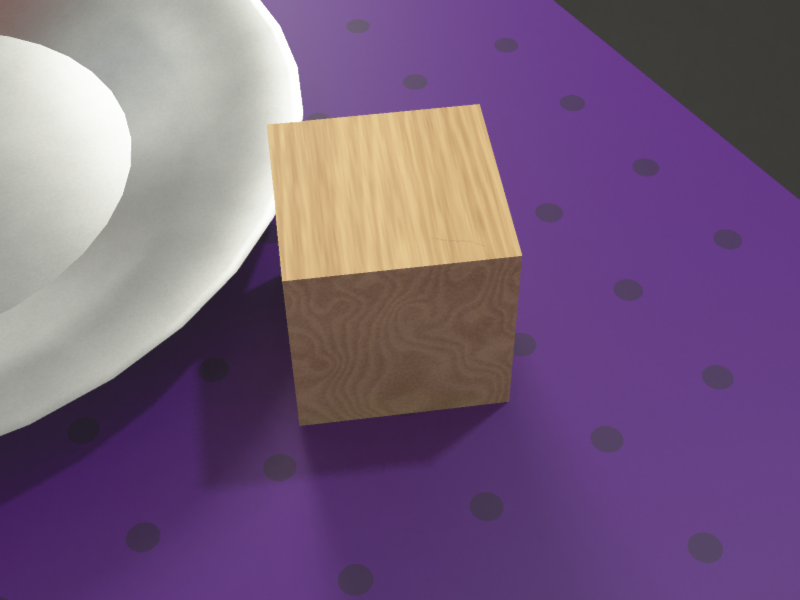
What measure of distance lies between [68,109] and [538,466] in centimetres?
19.1

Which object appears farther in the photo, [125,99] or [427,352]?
[125,99]

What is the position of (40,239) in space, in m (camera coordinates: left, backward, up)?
(0.101, -0.349, 0.017)

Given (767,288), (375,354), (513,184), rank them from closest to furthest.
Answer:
(375,354) → (767,288) → (513,184)

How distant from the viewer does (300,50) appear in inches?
16.25

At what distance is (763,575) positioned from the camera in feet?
0.919

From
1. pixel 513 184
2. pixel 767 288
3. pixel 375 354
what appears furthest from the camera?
pixel 513 184

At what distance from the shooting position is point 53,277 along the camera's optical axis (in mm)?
339

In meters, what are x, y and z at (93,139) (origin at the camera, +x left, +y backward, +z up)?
(0.094, -0.377, 0.049)

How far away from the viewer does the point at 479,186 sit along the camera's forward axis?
0.289m

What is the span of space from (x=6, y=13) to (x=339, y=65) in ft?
0.377

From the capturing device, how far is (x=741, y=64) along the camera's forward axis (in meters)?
1.555

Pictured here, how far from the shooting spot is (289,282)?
10.64 inches

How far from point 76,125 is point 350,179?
12.9 centimetres

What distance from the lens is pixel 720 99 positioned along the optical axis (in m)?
1.510

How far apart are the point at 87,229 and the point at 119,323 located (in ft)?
0.169

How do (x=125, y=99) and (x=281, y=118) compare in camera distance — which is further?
(x=125, y=99)

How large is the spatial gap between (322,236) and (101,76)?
153 millimetres

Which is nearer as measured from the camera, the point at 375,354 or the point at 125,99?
the point at 375,354

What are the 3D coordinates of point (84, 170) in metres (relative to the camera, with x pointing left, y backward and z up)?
(0.094, -0.368, 0.039)

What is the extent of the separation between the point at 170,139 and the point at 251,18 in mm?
50

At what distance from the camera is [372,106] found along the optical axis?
1.288ft

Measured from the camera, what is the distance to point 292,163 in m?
0.295
